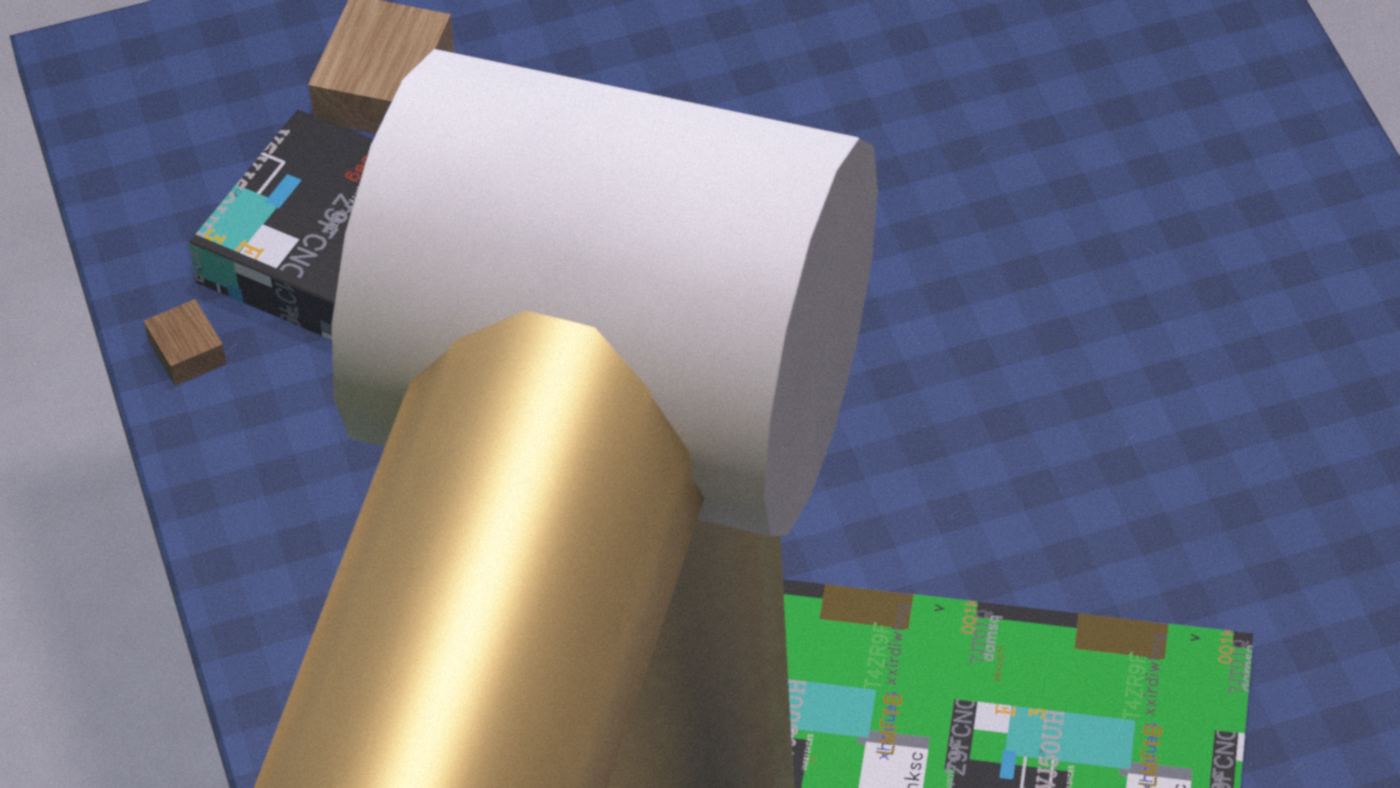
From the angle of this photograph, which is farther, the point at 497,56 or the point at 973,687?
the point at 497,56

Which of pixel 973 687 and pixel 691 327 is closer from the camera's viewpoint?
pixel 691 327

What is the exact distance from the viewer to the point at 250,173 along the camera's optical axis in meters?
1.658

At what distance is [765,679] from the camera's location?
1041 mm

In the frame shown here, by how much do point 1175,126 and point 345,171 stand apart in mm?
368

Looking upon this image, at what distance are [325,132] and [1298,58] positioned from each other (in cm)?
43.8

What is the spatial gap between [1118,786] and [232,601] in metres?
0.366

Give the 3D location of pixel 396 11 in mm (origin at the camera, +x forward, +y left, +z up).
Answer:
(1722, 137, 172)

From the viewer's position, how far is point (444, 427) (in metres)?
0.874

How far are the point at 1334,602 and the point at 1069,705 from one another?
12.5 centimetres

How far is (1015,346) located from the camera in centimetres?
162.3

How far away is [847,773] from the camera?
147.7 centimetres

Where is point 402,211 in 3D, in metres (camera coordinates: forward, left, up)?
(0.890, 0.069, 0.042)

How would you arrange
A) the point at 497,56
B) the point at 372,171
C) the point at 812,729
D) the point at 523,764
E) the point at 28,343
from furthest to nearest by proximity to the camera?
the point at 28,343 → the point at 497,56 → the point at 812,729 → the point at 372,171 → the point at 523,764

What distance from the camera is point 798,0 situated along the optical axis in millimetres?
1753

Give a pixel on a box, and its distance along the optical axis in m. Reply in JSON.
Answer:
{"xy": [286, 224], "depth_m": 1.639}

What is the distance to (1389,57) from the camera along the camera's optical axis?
8.546 feet

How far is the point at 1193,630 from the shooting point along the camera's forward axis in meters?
1.514
